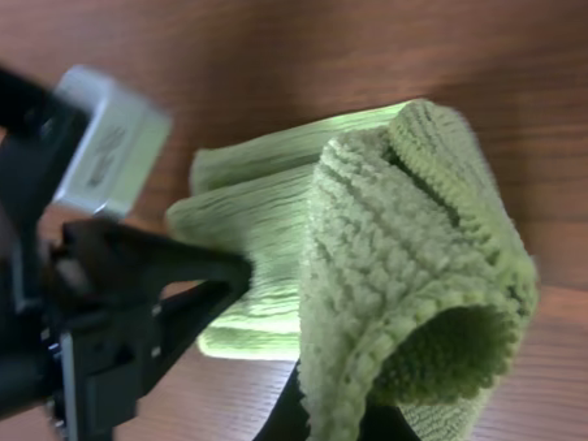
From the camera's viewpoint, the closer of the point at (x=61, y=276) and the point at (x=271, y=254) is the point at (x=61, y=276).
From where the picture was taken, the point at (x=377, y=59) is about 7.9in away.
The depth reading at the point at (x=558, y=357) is 6.8in.
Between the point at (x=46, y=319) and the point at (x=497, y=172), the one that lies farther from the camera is the point at (x=497, y=172).
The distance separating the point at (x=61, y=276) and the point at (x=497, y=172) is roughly 6.9in.
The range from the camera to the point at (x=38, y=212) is 5.4in.
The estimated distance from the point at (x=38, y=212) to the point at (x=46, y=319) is 1.4in.
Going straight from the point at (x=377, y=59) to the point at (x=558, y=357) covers 6.3in.
